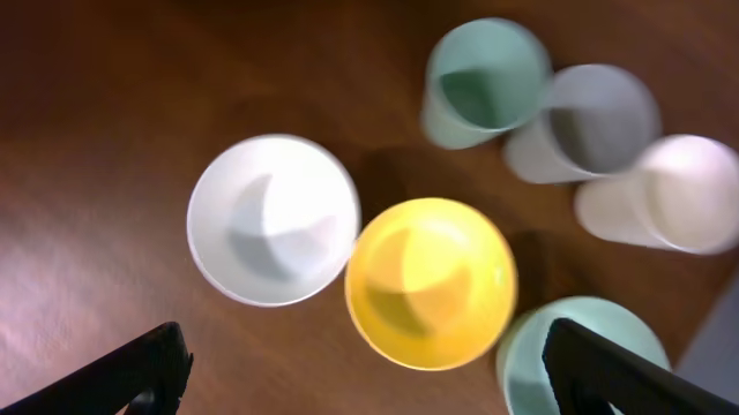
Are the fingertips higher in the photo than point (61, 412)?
yes
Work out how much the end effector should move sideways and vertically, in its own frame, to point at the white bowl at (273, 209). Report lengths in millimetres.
left by 80 mm, down by 64 mm
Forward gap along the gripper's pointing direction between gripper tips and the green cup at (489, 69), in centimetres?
23.6 cm
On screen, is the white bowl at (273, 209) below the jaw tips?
no
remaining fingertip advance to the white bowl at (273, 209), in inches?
8.1 in
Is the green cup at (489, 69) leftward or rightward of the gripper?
right
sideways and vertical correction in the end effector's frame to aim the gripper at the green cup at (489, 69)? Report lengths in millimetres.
right by 92 mm, up by 42 mm
